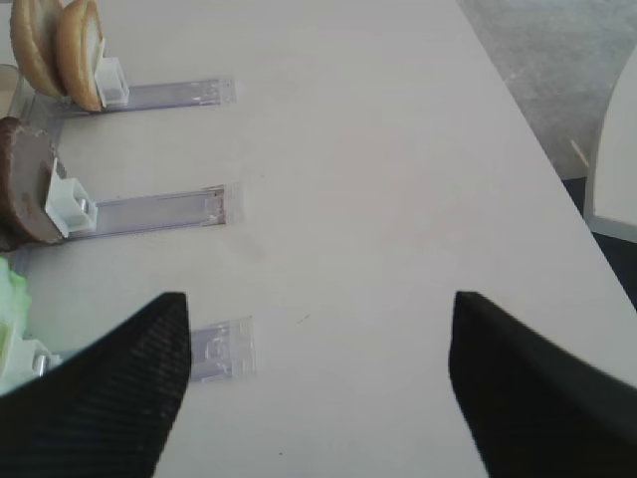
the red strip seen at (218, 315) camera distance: not found
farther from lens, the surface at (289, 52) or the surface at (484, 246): the surface at (289, 52)
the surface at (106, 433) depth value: 8cm
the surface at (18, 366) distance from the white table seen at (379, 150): 27cm
